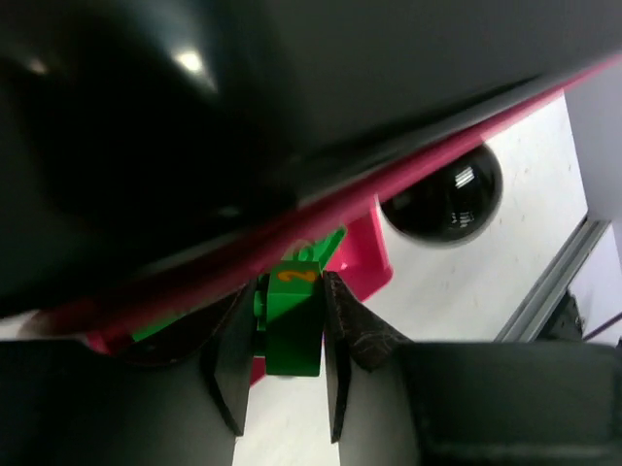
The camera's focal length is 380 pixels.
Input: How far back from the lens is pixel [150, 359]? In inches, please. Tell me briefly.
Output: Its depth is about 2.5 inches.
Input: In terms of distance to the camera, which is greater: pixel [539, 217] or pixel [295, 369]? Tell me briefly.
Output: Pixel [539, 217] is further.
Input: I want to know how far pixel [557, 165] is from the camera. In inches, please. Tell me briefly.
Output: The depth is 19.6 inches.
